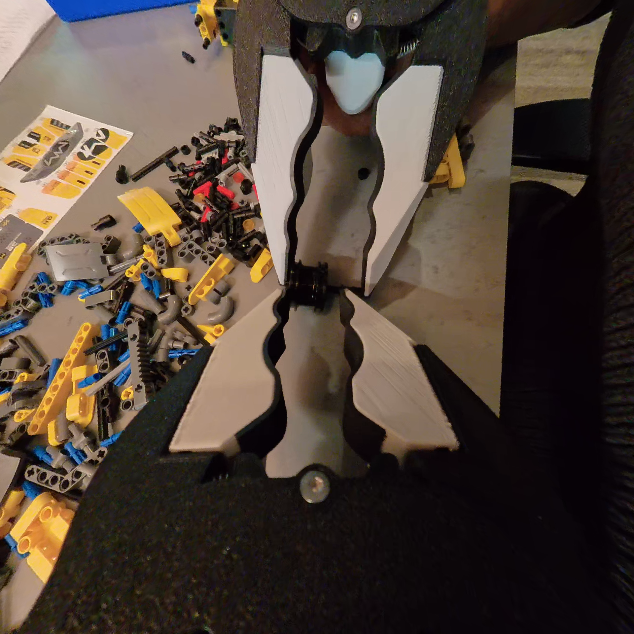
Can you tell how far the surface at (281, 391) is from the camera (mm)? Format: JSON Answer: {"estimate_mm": 77}
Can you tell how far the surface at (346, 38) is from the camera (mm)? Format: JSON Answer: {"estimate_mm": 108}
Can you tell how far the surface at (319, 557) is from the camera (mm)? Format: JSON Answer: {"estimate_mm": 43}
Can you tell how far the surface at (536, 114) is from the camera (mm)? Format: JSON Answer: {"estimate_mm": 293}
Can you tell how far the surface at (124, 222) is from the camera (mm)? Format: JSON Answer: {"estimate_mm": 214}
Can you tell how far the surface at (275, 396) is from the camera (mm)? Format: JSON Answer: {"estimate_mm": 75}
